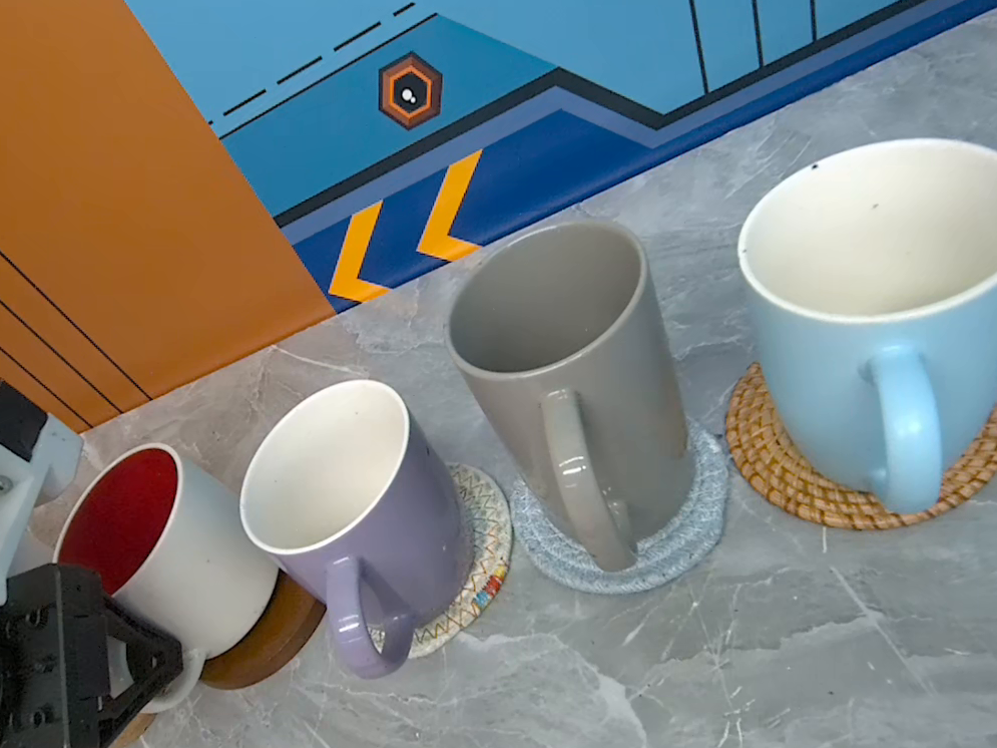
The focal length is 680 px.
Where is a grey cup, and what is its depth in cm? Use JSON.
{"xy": [556, 333], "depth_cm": 30.2}
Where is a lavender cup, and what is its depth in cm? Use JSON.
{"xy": [342, 441], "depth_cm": 34.4}
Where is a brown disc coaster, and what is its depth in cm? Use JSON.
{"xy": [770, 462], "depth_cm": 30.3}
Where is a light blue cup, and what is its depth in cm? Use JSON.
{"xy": [890, 241], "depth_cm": 25.1}
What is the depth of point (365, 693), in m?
0.33
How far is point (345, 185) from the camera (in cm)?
50.9
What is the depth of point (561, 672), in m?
0.29
